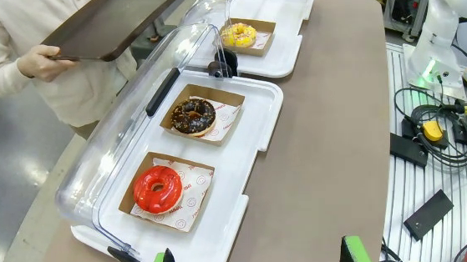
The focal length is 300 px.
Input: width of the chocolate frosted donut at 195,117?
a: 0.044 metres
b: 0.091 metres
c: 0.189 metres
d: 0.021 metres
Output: b: 0.091 metres
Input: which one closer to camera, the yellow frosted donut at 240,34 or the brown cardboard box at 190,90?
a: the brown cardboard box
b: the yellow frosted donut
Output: a: the brown cardboard box
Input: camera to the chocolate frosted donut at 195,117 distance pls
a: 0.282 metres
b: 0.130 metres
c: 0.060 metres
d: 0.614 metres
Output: d: 0.614 metres
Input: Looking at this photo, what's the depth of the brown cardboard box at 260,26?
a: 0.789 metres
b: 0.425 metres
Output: a: 0.789 metres
